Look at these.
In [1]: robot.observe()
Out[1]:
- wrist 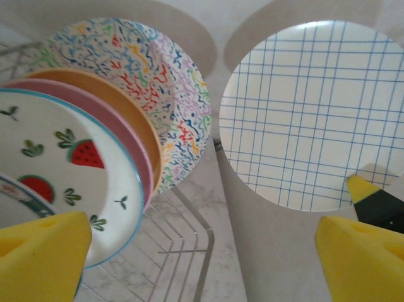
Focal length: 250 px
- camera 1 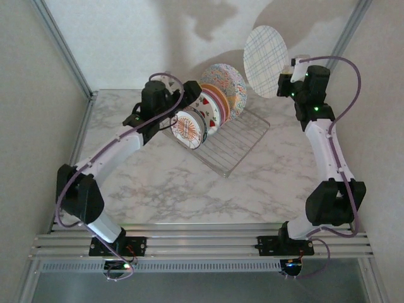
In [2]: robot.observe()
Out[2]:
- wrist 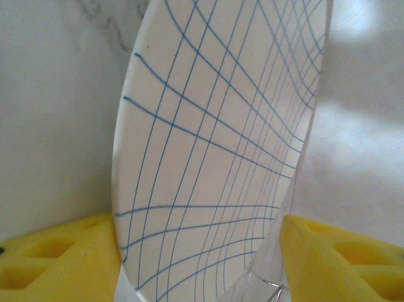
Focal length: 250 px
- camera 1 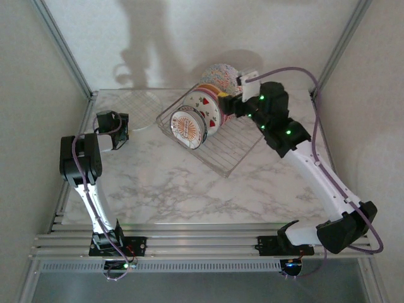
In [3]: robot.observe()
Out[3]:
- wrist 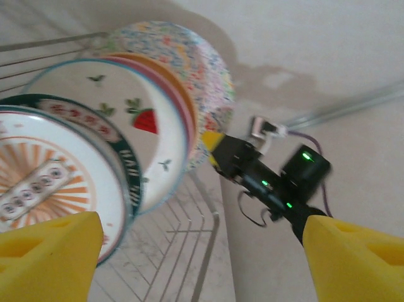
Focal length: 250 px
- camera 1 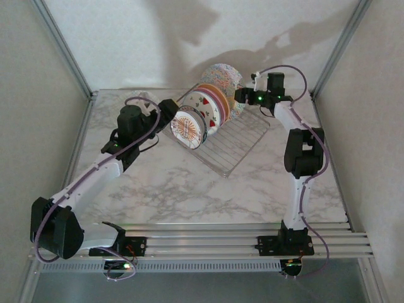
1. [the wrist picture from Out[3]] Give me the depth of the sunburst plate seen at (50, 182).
The sunburst plate seen at (50, 182) sits 0.228 m from the camera.
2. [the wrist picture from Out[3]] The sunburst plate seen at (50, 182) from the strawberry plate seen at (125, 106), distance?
The distance separating the sunburst plate seen at (50, 182) and the strawberry plate seen at (125, 106) is roughly 0.117 m.
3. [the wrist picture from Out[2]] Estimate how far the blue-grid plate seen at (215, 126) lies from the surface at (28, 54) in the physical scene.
Going straight from the surface at (28, 54) to the blue-grid plate seen at (215, 126) covers 0.077 m.
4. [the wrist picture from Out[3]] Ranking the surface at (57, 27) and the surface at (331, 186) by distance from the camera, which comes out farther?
Checking the surface at (57, 27) against the surface at (331, 186), the farther from the camera turns out to be the surface at (331, 186).
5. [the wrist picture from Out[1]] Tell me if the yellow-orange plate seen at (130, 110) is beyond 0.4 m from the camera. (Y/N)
N
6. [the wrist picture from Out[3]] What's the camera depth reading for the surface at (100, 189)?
Looking through the camera, the surface at (100, 189) is about 0.229 m away.
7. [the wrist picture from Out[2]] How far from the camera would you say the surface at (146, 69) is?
The surface at (146, 69) lies at roughly 0.073 m from the camera.
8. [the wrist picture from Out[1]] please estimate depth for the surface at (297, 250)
Judging by eye, the surface at (297, 250) is 0.653 m from the camera.
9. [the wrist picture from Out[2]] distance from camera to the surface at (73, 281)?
Along the camera's viewing axis, the surface at (73, 281) is 0.061 m out.
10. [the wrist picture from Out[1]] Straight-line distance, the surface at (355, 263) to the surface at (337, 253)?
In the real scene, the surface at (355, 263) and the surface at (337, 253) are separated by 0.009 m, point to point.
